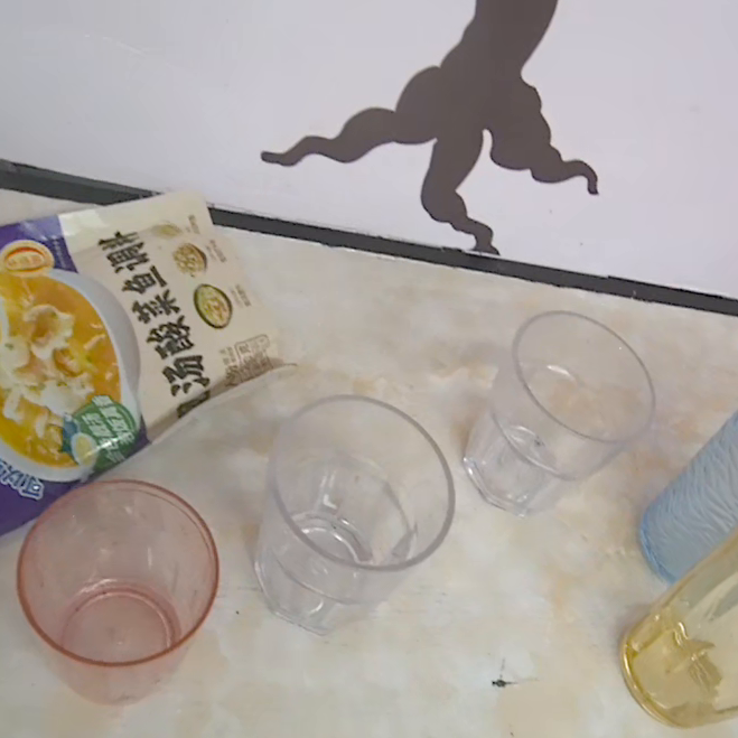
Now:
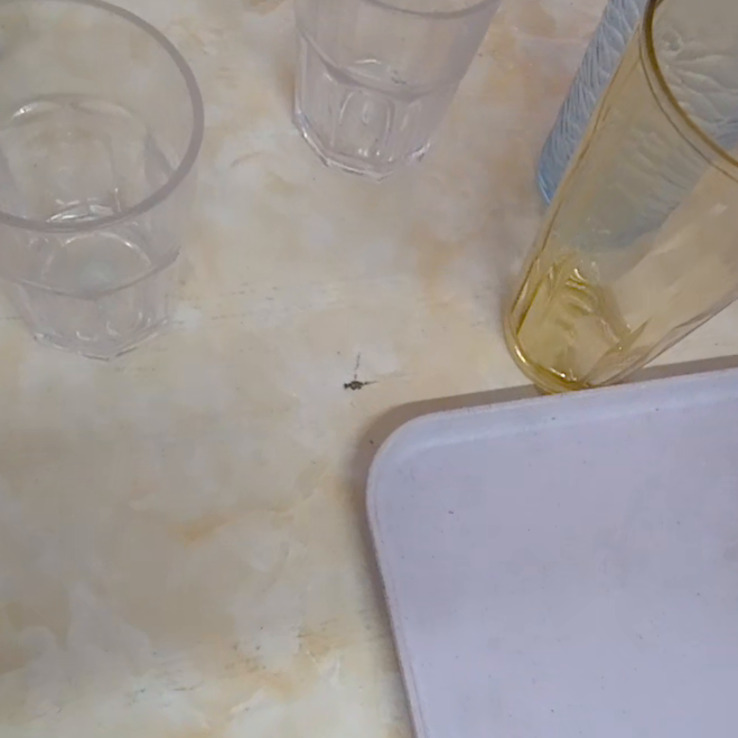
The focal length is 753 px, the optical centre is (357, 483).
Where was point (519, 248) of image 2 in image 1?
[624, 589]
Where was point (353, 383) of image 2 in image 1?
[499, 681]
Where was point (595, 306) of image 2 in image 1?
[704, 666]
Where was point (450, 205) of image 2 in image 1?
[574, 547]
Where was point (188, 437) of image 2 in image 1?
[375, 707]
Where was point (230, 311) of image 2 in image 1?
[410, 608]
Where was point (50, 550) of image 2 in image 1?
out of view
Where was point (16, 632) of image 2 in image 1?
out of view
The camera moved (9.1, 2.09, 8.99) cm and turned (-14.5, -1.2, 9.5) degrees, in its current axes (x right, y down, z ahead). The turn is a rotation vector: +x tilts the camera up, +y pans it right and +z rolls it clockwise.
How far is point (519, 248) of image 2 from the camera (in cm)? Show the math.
In image 1: (624, 589)
Lens distortion: small, but non-square pixels can throw off triangulation
Depth by eye ~ 35.2 cm
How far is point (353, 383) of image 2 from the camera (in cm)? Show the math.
In image 1: (499, 681)
Lens distortion: small, but non-square pixels can throw off triangulation
Depth by eye ~ 31.3 cm
